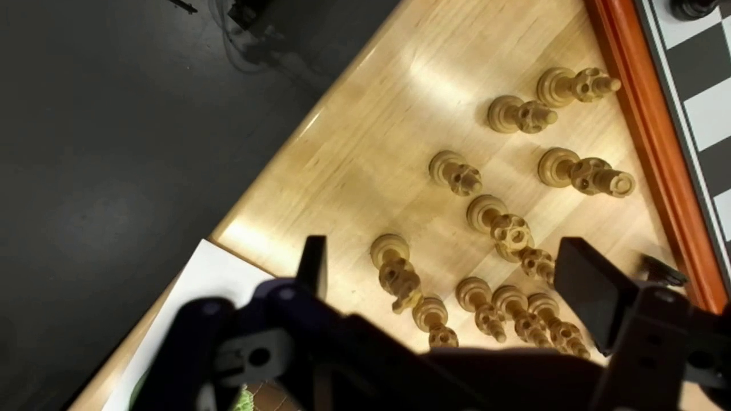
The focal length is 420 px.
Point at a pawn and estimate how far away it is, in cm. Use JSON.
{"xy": [567, 170], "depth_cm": 29.9}
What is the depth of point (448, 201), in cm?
32.3
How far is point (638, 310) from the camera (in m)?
0.105
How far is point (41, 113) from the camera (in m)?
1.232
